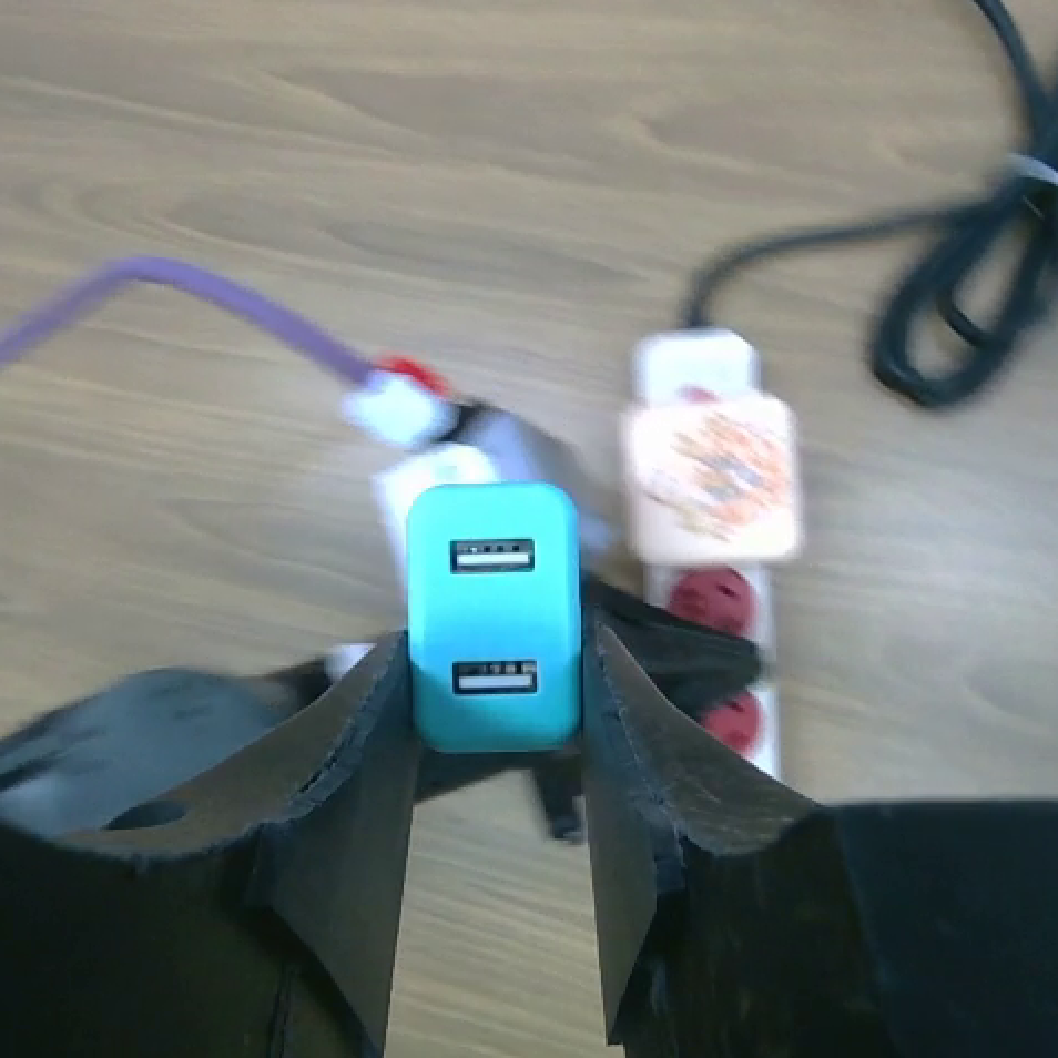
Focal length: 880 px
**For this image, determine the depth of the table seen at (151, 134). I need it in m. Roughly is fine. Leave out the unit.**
0.43

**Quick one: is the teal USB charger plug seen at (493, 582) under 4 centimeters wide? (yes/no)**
Yes.

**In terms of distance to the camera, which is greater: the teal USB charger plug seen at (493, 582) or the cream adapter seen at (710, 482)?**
cream adapter

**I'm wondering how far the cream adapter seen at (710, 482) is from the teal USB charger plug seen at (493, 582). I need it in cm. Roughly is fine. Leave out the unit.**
17

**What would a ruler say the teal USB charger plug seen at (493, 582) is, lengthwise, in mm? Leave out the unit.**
40

